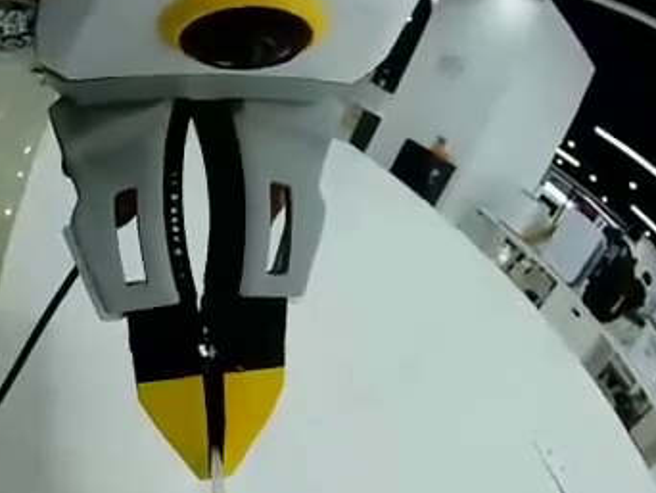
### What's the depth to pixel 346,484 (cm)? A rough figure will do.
26 cm.

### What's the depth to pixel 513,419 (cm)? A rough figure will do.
48 cm.

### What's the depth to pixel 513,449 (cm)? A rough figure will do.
41 cm.

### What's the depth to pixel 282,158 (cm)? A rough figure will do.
12 cm.

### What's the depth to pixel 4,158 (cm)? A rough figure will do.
192 cm.

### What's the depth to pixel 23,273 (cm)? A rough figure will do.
27 cm.

